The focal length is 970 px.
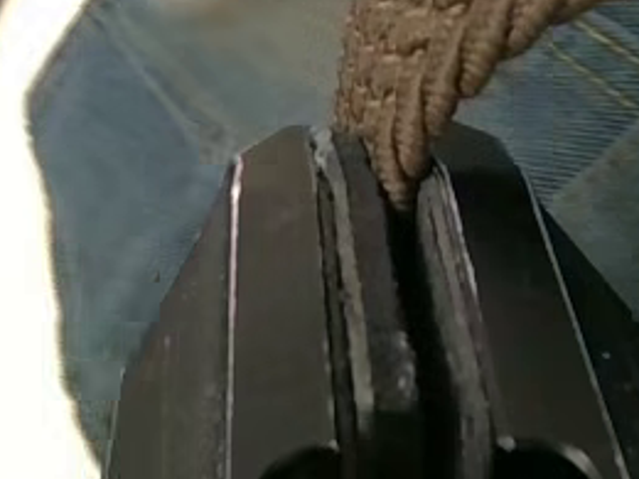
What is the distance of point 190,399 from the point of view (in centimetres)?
6.3

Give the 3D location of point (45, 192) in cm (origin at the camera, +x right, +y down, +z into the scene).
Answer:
(-11.2, -2.0, 39.2)

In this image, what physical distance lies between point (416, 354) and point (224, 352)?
0.56 inches

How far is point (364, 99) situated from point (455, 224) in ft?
0.054

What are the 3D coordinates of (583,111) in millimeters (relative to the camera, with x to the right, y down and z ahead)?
(39, -19, 141)

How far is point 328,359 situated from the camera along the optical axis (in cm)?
6.2

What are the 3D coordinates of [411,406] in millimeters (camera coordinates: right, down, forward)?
(6, 10, 62)

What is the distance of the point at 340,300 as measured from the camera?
0.067m

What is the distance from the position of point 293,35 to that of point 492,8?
18.3 cm

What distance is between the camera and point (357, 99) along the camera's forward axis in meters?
0.083

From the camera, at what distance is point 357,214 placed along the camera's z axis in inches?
2.89

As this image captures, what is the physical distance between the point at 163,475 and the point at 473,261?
25 mm

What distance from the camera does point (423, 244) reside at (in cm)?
7.3

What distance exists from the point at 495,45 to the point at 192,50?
240 mm

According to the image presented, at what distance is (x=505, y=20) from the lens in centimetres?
7.0

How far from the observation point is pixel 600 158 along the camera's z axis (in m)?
0.138

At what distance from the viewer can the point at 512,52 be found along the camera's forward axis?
0.071 metres
